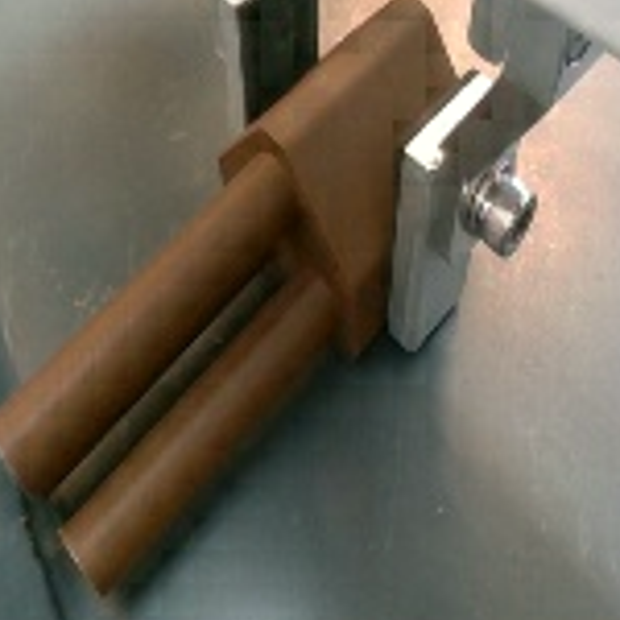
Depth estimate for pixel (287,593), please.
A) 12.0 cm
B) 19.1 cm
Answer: A
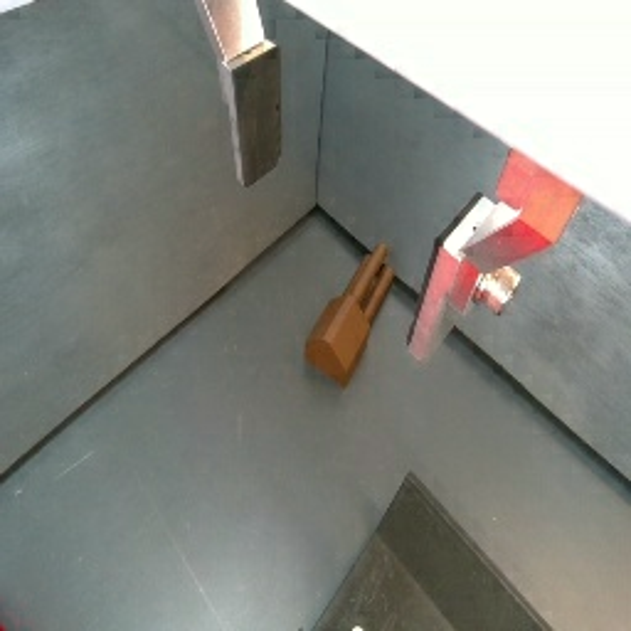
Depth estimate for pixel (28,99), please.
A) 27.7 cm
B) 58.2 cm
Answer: A
